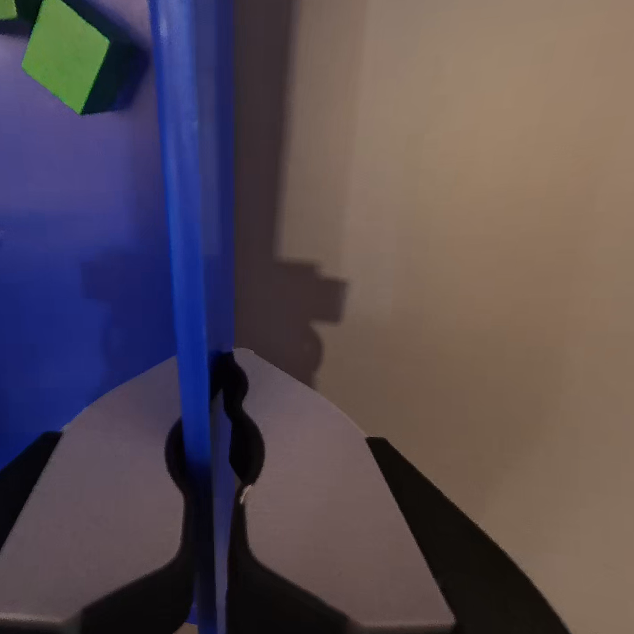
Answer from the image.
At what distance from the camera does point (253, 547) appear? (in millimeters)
Around 68mm.
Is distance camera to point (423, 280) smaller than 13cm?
No.
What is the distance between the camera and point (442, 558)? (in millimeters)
Around 73mm.
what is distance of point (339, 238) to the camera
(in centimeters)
Around 17.2cm.
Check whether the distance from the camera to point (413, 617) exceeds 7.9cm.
No.
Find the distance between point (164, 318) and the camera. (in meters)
Around 0.182m.
